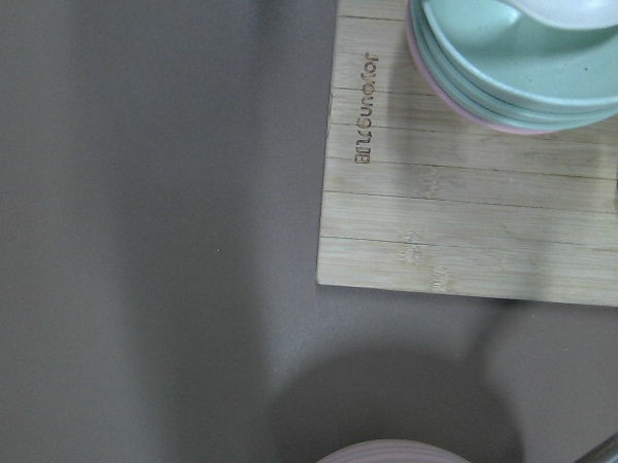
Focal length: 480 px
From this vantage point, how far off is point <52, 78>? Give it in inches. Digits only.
12.8

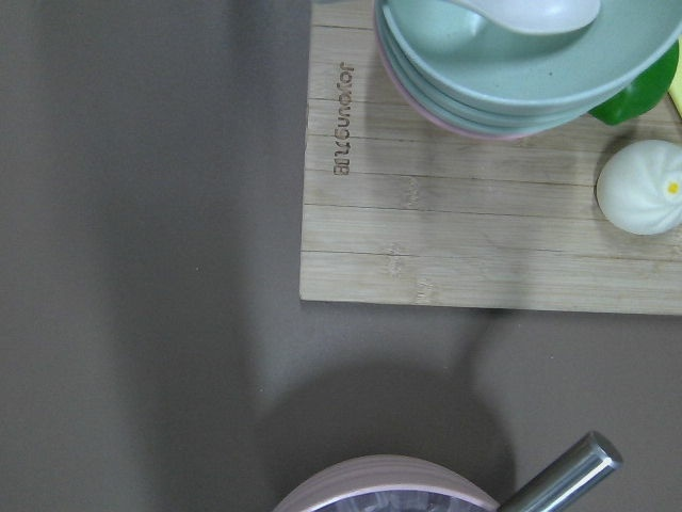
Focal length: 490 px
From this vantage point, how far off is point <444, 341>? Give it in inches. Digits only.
13.8

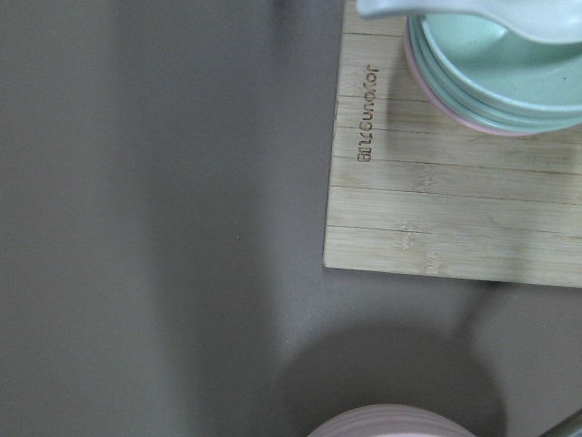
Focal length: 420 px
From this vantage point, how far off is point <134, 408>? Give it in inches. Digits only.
14.3

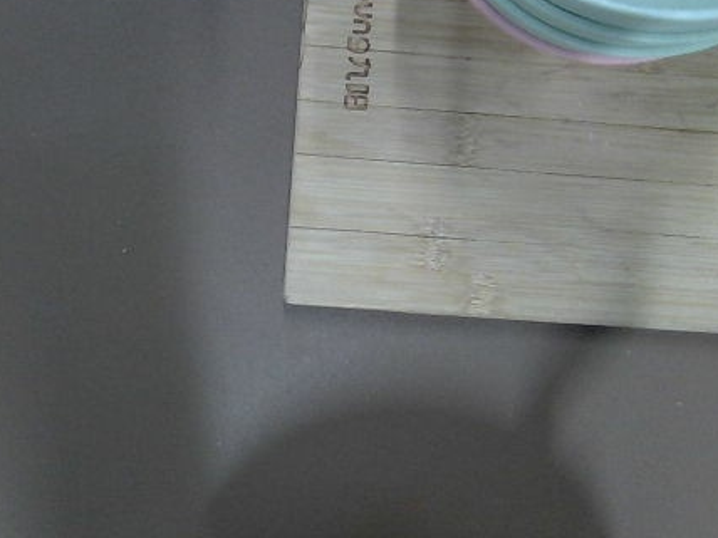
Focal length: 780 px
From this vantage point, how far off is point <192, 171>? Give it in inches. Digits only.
13.0

